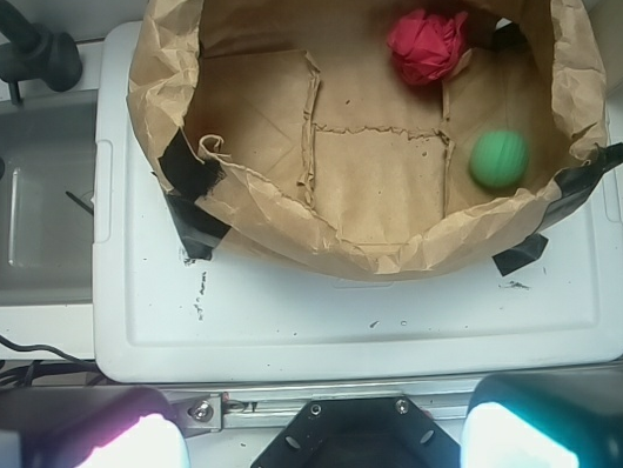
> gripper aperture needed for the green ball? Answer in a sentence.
That'd be about 4.3 centimeters.
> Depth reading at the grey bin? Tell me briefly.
33.0 centimeters or so.
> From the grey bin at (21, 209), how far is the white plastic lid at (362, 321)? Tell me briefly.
About 31.3 centimeters, straight-line.
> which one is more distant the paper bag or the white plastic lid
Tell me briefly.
Farther: the white plastic lid
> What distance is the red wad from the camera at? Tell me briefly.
Roughly 25.5 centimeters from the viewpoint.
